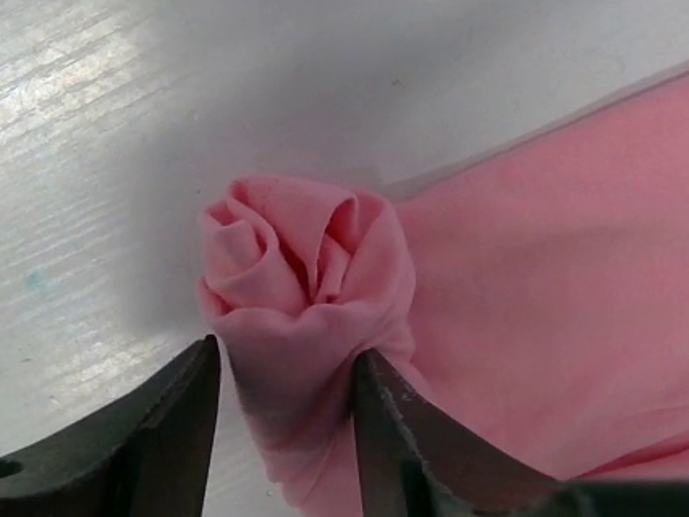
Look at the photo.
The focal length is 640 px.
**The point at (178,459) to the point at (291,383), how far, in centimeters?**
5.2

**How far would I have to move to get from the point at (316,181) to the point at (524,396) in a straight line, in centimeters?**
9.0

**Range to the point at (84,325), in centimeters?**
16.2

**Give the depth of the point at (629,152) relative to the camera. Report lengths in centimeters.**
17.7

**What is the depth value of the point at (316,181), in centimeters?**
16.4

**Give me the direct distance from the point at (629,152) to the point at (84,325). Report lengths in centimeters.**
15.4

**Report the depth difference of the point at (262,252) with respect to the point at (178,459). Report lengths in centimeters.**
4.9

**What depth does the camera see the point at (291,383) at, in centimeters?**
15.1

